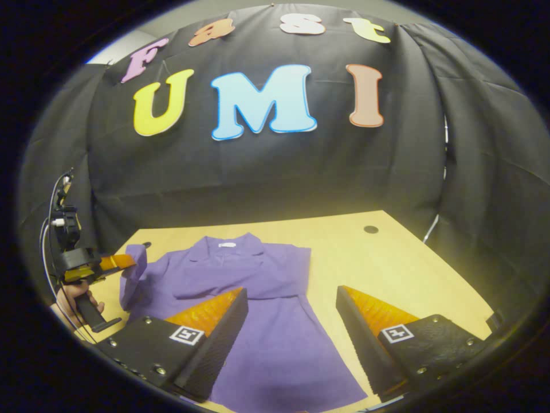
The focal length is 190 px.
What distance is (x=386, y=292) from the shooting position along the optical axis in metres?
0.300

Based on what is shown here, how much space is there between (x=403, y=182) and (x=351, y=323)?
0.719m

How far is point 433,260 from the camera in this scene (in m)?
0.347

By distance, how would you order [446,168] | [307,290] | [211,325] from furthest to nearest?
[446,168], [307,290], [211,325]

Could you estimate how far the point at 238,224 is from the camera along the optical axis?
0.686m

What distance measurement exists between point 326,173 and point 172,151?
0.572 metres

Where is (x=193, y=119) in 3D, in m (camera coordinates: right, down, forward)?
(-0.296, -0.352, 0.544)

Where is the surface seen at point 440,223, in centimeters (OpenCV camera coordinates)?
(70.0, 7.6, 54.3)

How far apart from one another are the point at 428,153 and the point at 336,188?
42.5cm

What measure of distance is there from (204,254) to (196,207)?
0.245 meters

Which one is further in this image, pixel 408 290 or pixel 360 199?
pixel 360 199

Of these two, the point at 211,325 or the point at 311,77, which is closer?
the point at 211,325

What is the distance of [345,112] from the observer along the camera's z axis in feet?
1.690

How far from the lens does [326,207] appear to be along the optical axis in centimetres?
67.9

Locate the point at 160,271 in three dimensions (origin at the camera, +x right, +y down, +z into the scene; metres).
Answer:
(-0.331, 0.202, 0.417)

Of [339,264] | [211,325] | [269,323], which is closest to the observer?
[211,325]

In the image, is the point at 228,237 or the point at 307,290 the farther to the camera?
the point at 228,237

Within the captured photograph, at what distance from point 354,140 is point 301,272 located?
517 millimetres

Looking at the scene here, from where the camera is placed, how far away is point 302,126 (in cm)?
53.5

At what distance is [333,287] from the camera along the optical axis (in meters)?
0.350

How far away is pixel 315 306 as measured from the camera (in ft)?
1.007

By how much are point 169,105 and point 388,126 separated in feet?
2.761

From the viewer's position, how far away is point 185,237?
2.016 feet
